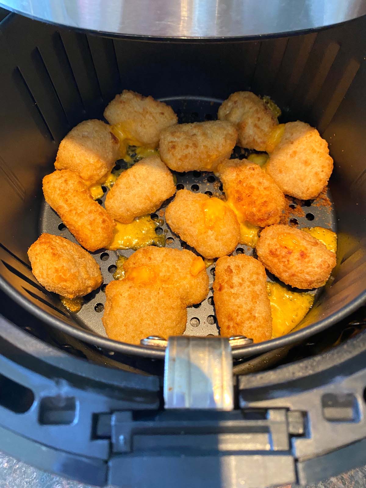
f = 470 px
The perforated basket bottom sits 318 mm from the camera.
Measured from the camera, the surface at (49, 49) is 269 mm away.
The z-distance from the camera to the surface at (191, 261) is 279 mm.
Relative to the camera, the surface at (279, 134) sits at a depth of 307 mm.
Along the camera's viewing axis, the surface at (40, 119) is 284 mm out.
